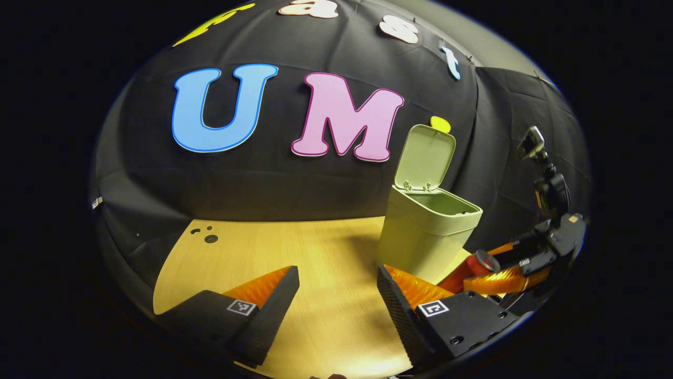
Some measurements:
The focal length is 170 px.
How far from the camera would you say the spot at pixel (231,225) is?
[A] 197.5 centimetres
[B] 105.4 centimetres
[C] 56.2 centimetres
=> C
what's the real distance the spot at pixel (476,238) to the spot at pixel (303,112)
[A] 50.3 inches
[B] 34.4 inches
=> A
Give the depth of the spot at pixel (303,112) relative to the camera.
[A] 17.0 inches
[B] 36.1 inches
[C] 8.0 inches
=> A
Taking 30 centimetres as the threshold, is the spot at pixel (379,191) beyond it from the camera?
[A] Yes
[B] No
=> A
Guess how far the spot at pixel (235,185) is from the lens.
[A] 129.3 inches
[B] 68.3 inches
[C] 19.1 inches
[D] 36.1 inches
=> C
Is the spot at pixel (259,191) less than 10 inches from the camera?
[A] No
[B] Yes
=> A
